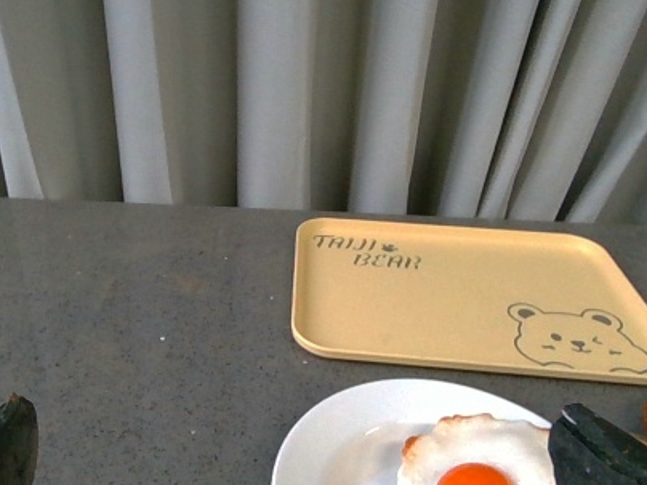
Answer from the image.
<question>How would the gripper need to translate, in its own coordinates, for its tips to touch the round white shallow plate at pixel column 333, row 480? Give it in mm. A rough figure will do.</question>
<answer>52 mm to the right / 221 mm down / 193 mm forward.</answer>
